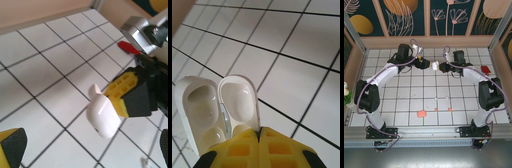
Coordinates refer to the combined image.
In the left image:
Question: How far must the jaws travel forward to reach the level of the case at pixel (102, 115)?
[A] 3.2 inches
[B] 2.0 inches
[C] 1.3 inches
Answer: B

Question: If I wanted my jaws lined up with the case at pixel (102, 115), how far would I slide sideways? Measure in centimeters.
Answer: right by 1.1 centimeters

